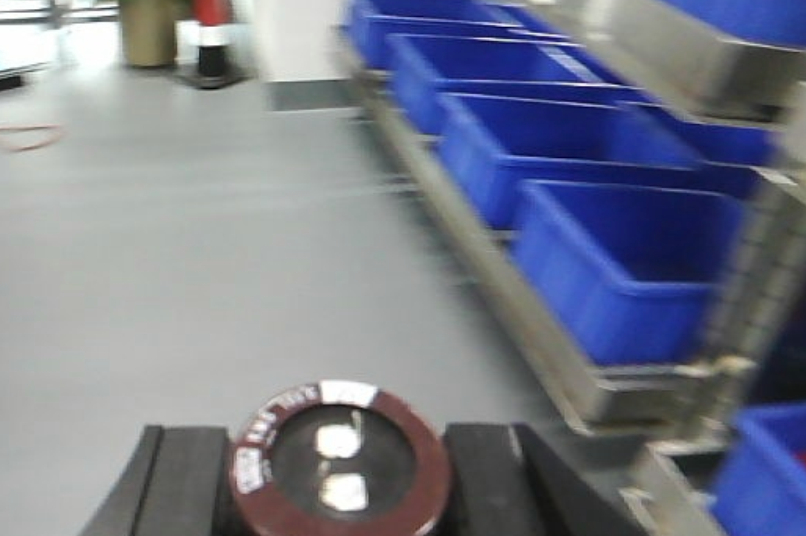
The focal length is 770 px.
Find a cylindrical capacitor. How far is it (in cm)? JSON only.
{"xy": [339, 492], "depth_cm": 10.9}
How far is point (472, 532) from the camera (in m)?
0.100
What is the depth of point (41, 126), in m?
2.834
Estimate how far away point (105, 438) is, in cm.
154.8
